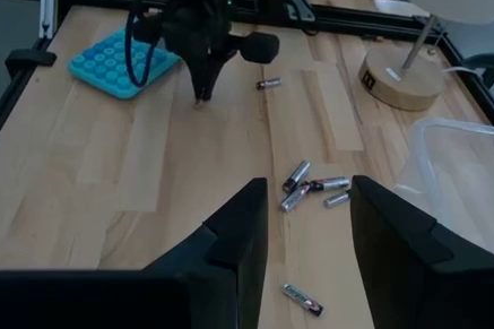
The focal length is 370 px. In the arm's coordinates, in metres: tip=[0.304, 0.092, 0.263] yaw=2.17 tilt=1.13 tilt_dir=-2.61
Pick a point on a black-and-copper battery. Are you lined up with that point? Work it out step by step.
Black-and-copper battery: at (292, 291)
Spot straight below the gripper: below the image
Gap right in the image ≈ 0.053 m
Gap up in the image ≈ 0.074 m
Image right, in the arm's axes = (cos(yaw), sin(yaw)) = (cos(2.17), sin(2.17)) = (-0.564, 0.826)
Image up, in the arm's axes = (-sin(yaw), cos(yaw)) = (-0.826, -0.564)
Move = gap right × image right + gap up × image up = 0.053 × (-0.564, 0.826) + 0.074 × (-0.826, -0.564) = (-0.091, 0.002) m
Target = tip + move = (0.304, 0.092) + (-0.091, 0.002) = (0.213, 0.094) m
Distance to move = √((-0.091)² + 0.002²) = 0.091 m
Lined up (within 0.02 m)? 0.091 ≥ 0.02, so no
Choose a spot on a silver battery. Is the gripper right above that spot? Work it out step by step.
Silver battery: at (337, 199)
Spot straight below the gripper: below the image
Gap right in the image ≈ 0.114 m
Gap up in the image ≈ 0.186 m
Image right, in the arm's axes = (cos(yaw), sin(yaw)) = (cos(2.17), sin(2.17)) = (-0.564, 0.826)
Image up, in the arm's axes = (-sin(yaw), cos(yaw)) = (-0.826, -0.564)
Move = gap right × image right + gap up × image up = 0.114 × (-0.564, 0.826) + 0.186 × (-0.826, -0.564) = (-0.218, -0.011) m
Target = tip + move = (0.304, 0.092) + (-0.218, -0.011) = (0.086, 0.081) m
Distance to move = √((-0.218)² + (-0.011)²) = 0.218 m
Lined up (within 0.02 m)? 0.218 ≥ 0.02, so no
